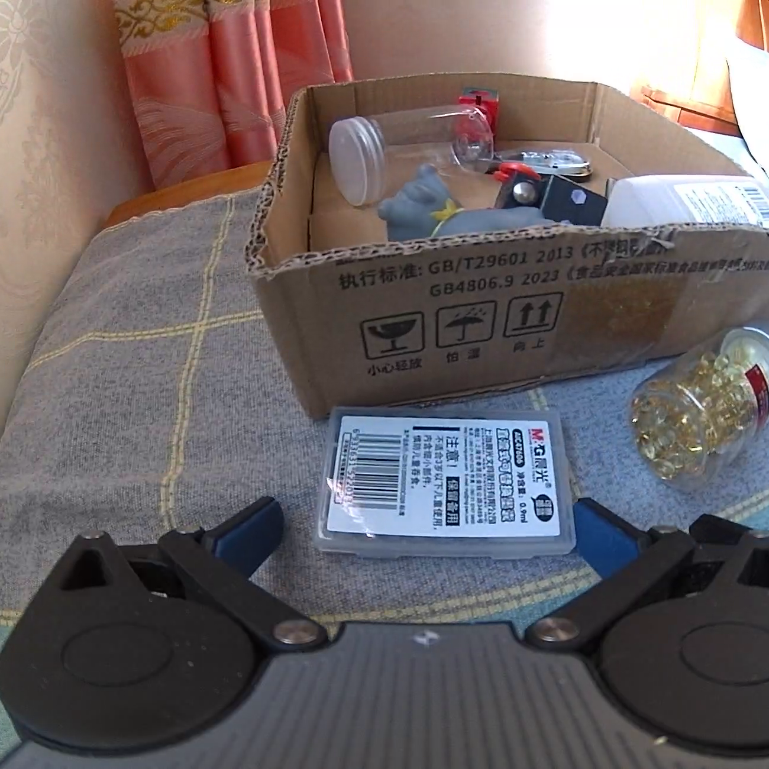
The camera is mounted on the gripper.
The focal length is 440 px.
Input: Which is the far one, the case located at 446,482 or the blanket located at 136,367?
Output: the blanket
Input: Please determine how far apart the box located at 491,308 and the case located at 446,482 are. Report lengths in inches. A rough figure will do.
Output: 2 in
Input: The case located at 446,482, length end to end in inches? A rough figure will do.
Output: 3 in
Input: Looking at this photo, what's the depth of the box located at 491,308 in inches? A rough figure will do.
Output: 5 in
